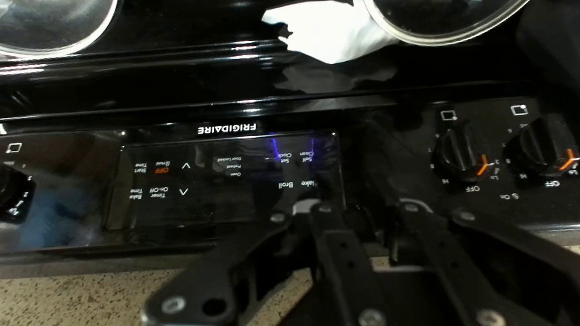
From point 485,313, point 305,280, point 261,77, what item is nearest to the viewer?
point 485,313

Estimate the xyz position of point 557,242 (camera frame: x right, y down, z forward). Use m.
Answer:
(0.246, 0.073, 0.309)

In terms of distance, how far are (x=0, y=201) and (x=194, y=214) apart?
190mm

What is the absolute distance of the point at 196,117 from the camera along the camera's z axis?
0.37 metres

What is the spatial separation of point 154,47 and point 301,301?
0.47m

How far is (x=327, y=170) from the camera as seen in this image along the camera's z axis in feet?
1.09

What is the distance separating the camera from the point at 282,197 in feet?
1.06

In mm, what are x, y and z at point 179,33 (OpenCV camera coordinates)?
(-154, -179, 455)

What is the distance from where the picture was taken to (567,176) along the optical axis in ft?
1.02

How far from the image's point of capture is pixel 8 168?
0.34 meters

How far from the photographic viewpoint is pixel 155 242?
12.22 inches

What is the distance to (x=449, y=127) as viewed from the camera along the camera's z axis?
1.135ft

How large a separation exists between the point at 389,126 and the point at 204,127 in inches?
7.78

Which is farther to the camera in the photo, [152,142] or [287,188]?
[152,142]

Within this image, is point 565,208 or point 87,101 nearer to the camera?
point 565,208

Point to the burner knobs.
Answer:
(461,150)

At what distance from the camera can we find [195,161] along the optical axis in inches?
13.63

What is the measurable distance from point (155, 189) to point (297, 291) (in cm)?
19.3
